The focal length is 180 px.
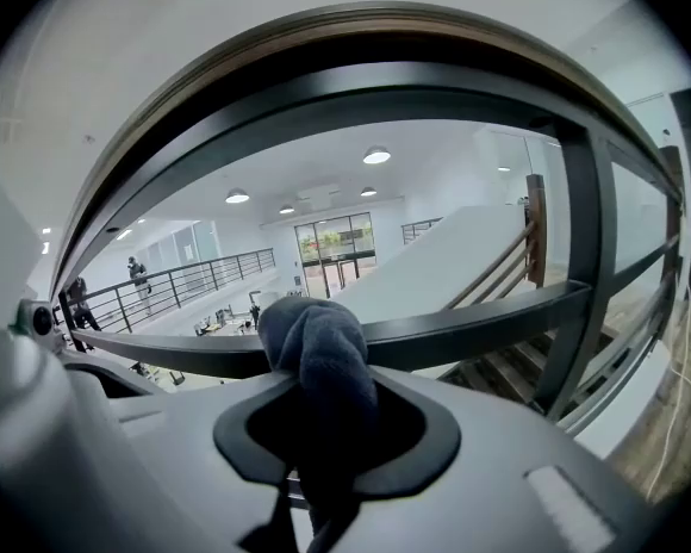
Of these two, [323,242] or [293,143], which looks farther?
[323,242]

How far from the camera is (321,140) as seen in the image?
353.4 centimetres

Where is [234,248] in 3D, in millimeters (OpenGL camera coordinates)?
(-3811, 959, -5471)

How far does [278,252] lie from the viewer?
7879 millimetres

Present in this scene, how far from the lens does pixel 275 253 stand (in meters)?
7.882

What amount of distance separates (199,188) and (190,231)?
1.786 meters

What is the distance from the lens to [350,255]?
7953mm

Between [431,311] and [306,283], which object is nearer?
[431,311]

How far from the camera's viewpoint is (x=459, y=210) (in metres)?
1.424

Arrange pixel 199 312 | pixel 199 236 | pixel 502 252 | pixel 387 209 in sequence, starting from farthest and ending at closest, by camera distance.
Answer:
pixel 387 209
pixel 199 236
pixel 199 312
pixel 502 252

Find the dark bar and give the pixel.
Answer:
[481, 322]

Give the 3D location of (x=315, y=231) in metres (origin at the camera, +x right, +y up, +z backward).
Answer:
(-1.370, 2.026, -7.854)

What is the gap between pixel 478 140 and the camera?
194.3cm

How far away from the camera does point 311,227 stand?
7.797 meters

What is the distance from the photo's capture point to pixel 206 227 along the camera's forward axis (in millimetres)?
4618

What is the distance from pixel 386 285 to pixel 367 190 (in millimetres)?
4892

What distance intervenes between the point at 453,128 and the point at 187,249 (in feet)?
25.326

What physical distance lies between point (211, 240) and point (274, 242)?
10.661 ft

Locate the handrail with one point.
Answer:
(313, 67)
